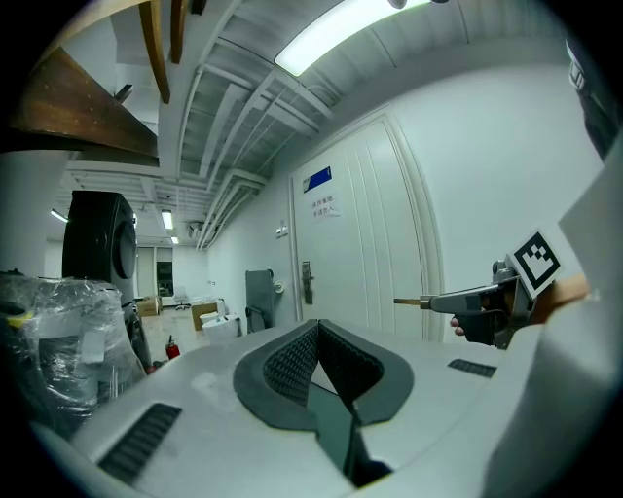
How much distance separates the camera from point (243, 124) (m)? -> It's 1.135 m away.
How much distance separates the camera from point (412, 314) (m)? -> It's 0.639 m away.
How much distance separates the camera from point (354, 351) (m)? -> It's 0.068 m away.
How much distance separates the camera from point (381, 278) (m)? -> It's 0.769 m away.
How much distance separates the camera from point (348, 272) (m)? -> It's 0.905 m away.
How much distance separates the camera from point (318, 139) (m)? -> It's 1.159 m away.
